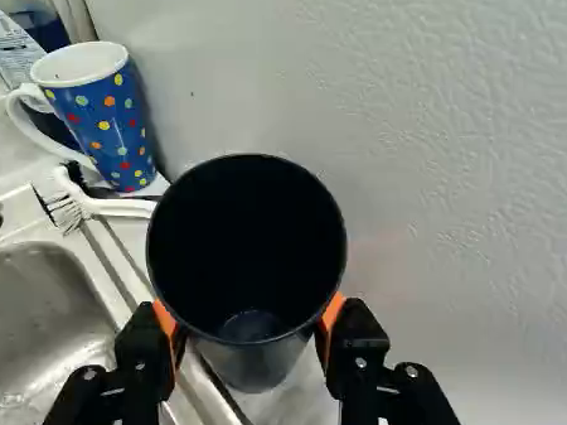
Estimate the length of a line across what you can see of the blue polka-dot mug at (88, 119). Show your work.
Physical span ≈ 12.7 cm
Edges: (23, 130), (143, 110)
Apparent span = sqrt((143 - 23)^2 + (130 - 110)^2) = 122 px
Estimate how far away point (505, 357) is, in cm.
13.1
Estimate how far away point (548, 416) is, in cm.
12.8
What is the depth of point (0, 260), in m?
0.328
